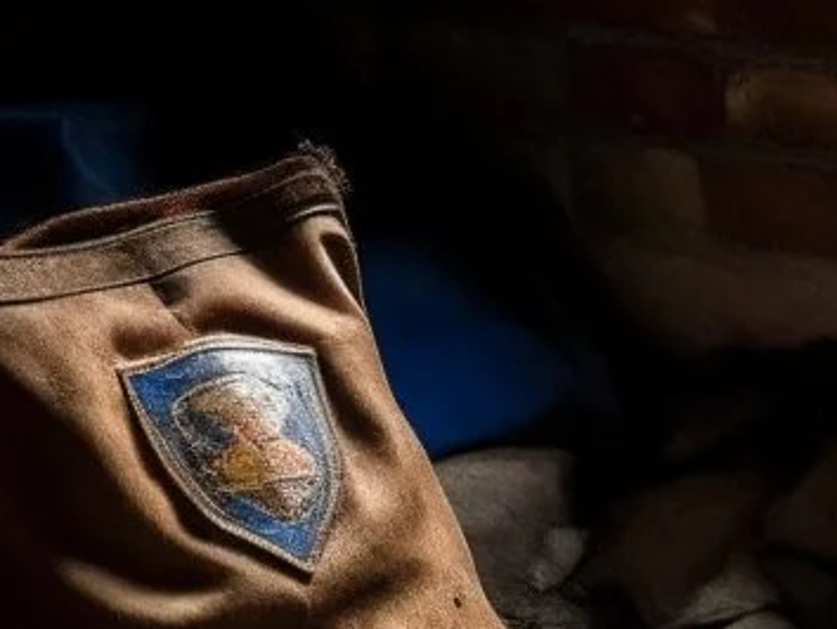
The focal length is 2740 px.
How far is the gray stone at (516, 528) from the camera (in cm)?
263.7
